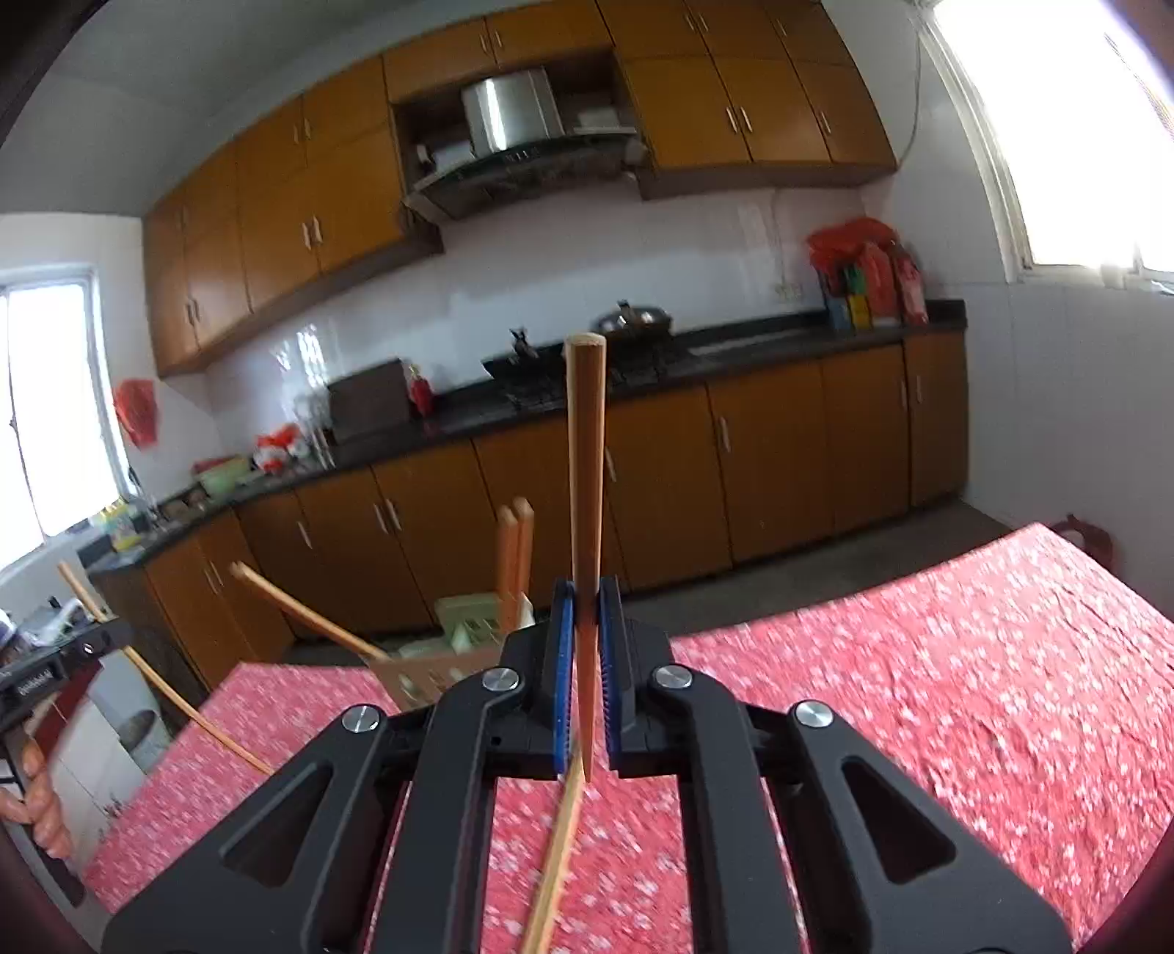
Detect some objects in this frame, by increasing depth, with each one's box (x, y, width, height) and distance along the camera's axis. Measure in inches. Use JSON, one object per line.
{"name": "silver range hood", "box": [404, 69, 243, 156], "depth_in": 48.4}
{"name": "wooden cabinet", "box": [624, 57, 126, 113], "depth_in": 48.9}
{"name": "wooden cabinet", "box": [905, 332, 64, 174], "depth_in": 51.9}
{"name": "wooden cabinet", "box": [309, 123, 95, 149], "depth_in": 51.9}
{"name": "wooden cabinet", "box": [822, 346, 87, 187], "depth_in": 53.8}
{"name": "wooden cabinet", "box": [199, 512, 95, 151], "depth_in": 54.7}
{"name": "wooden cabinet", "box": [709, 362, 125, 199], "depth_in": 55.4}
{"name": "wooden cabinet", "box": [474, 416, 152, 191], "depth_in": 56.7}
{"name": "wooden cabinet", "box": [606, 387, 125, 202], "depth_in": 58.0}
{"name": "wooden cabinet", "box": [374, 441, 122, 166], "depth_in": 58.6}
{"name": "wooden cabinet", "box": [297, 468, 134, 165], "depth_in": 59.2}

